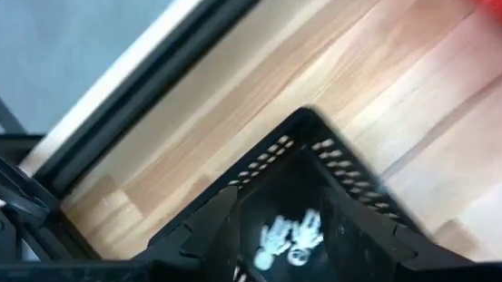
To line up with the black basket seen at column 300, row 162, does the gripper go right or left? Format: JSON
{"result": "right"}
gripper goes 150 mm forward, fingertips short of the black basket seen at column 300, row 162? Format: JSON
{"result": false}
